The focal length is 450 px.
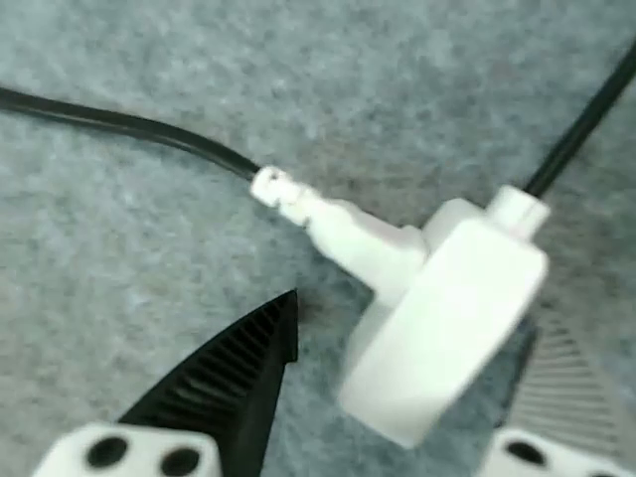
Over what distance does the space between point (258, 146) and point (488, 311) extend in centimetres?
6.3

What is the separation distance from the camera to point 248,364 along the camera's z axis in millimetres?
100

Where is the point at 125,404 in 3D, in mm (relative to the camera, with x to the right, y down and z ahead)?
(-63, 55, 148)

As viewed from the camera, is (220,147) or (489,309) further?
(220,147)

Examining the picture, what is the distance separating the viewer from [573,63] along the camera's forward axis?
0.090m

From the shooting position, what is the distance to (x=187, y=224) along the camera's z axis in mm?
119

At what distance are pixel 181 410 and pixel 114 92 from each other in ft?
0.247

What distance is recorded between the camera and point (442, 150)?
0.100 metres

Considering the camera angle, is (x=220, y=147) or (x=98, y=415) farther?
(x=98, y=415)

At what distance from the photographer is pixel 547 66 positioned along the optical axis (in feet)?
0.299

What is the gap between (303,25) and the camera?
0.096 m

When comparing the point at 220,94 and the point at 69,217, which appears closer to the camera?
the point at 220,94

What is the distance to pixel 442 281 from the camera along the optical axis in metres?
0.087

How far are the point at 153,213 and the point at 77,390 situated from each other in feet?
0.242

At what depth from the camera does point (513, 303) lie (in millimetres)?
84

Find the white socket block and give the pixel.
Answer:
(447, 309)

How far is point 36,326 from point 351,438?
104 millimetres

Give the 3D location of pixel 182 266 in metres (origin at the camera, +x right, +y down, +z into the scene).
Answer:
(-0.037, 0.008, 0.124)
